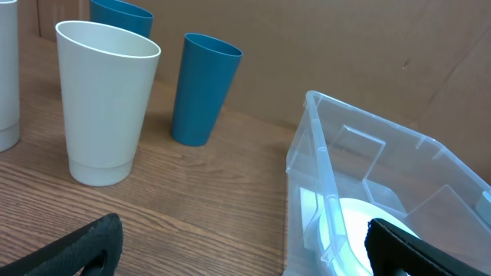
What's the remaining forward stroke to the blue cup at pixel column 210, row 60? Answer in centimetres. 28.1 centimetres
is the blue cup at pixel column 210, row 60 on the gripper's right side no
